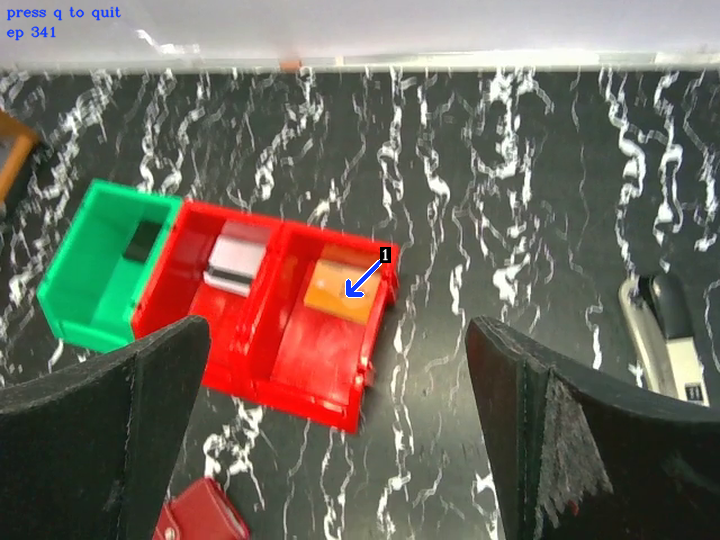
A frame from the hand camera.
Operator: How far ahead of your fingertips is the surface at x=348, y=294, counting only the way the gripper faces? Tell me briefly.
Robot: About 8.3 inches.
